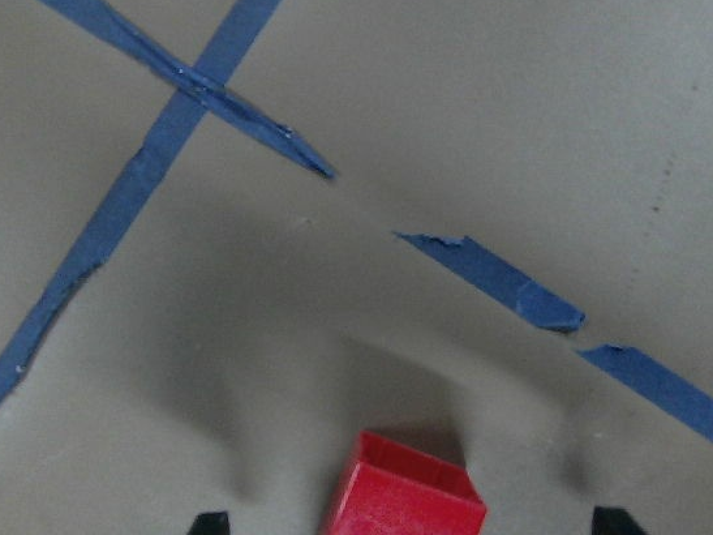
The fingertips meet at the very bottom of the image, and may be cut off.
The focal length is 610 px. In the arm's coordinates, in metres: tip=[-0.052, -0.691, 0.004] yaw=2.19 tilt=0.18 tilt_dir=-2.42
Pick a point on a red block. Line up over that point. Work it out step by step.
Red block: at (407, 514)
Spot straight below the gripper: (407, 523)
Gap right in the picture ≈ -0.001 m
Gap up in the picture ≈ 0.011 m
Picture right, in the arm's axes = (cos(yaw), sin(yaw)) = (cos(2.19), sin(2.19)) = (-0.580, 0.814)
Picture up, in the arm's axes = (-sin(yaw), cos(yaw)) = (-0.814, -0.580)
Move = gap right * picture right + gap up * picture up = -0.001 * (-0.580, 0.814) + 0.011 * (-0.814, -0.580) = (-0.008, -0.007) m
Target = tip + move = (-0.052, -0.691) + (-0.008, -0.007) = (-0.060, -0.698) m
Distance to move = sqrt((-0.008)^2 + (-0.007)^2) = 0.011 m
Lined up to begin with (within 0.02 m)? 0.011 < 0.02, so yes
